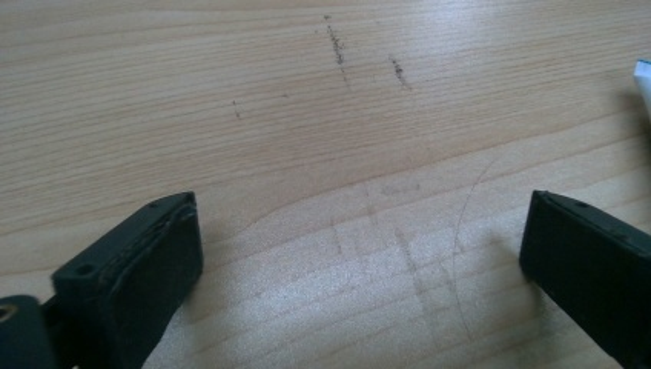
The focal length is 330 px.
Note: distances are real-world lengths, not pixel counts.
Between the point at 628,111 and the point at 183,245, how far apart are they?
0.156 m

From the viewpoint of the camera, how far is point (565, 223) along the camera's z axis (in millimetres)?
72

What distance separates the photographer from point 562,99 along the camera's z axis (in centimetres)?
12.4

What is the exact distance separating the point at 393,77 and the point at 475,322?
8.9cm

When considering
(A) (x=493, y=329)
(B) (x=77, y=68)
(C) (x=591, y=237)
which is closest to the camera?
(C) (x=591, y=237)

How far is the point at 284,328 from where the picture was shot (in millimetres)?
91

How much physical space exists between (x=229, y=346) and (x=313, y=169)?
0.058 metres

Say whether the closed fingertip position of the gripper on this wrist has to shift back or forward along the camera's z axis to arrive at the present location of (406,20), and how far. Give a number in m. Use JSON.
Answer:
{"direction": "forward", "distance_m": 0.030}

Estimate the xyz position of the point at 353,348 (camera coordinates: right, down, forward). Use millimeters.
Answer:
(7, 43, 88)

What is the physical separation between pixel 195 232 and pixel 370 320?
0.171ft

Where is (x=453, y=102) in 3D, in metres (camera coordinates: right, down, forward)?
(0.048, -0.031, 0.124)

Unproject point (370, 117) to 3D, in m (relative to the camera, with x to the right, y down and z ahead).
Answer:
(0.016, -0.024, 0.121)

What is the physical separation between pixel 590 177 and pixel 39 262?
0.176 metres

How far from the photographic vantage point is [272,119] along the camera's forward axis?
0.398ft

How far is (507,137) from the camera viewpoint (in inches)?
4.60

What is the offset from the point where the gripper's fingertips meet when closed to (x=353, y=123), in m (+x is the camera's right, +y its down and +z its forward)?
(0.001, -0.029, 0.007)

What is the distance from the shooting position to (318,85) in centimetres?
12.8

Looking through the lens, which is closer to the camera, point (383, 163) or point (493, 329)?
point (493, 329)

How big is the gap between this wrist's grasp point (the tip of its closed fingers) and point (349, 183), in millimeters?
9

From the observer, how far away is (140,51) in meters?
0.137

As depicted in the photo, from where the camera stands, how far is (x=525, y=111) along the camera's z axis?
4.79 inches

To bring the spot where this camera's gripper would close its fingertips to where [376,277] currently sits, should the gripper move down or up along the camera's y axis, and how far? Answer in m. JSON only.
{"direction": "down", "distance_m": 0.019}

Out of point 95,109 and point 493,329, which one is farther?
point 95,109

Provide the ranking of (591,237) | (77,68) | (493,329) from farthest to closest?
(77,68) → (493,329) → (591,237)

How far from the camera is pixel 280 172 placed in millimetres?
112

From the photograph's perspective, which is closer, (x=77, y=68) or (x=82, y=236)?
(x=82, y=236)
